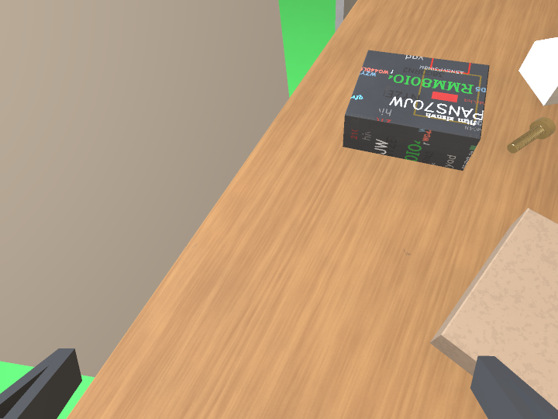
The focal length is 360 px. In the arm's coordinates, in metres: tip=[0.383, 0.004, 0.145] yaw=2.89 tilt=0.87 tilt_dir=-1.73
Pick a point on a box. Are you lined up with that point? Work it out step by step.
Box: at (512, 308)
Spot straight below the gripper: (303, 395)
Offset right in the picture ~ 0.113 m
Offset up in the picture ~ 0.041 m
Picture right, in the arm's axes = (cos(yaw), sin(yaw)) = (cos(2.89), sin(2.89)) = (-0.969, 0.249)
Picture up, in the arm's axes = (-sin(yaw), cos(yaw)) = (-0.249, -0.969)
Move = offset right * picture right + offset up * picture up = 0.113 * (-0.969, 0.249) + 0.041 * (-0.249, -0.969) = (-0.120, -0.012) m
Goal = tip + move = (0.383, 0.004) + (-0.120, -0.012) = (0.263, -0.008) m
Length of the move = sqrt((-0.120)**2 + (-0.012)**2) = 0.121 m
Lined up (within 0.02 m)? 0.121 >= 0.02, so no
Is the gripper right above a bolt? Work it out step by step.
Bolt: at (533, 133)
Spot straight below the gripper: (303, 395)
Offset right in the picture ~ 0.171 m
Offset up in the picture ~ 0.173 m
Picture right, in the arm's axes = (cos(yaw), sin(yaw)) = (cos(2.89), sin(2.89)) = (-0.969, 0.249)
Picture up, in the arm's axes = (-sin(yaw), cos(yaw)) = (-0.249, -0.969)
Move = offset right * picture right + offset up * picture up = 0.171 * (-0.969, 0.249) + 0.173 * (-0.249, -0.969) = (-0.209, -0.125) m
Goal = tip + move = (0.383, 0.004) + (-0.209, -0.125) = (0.174, -0.121) m
Length of the move = sqrt((-0.209)**2 + (-0.125)**2) = 0.244 m
Lined up (within 0.02 m)? 0.244 >= 0.02, so no
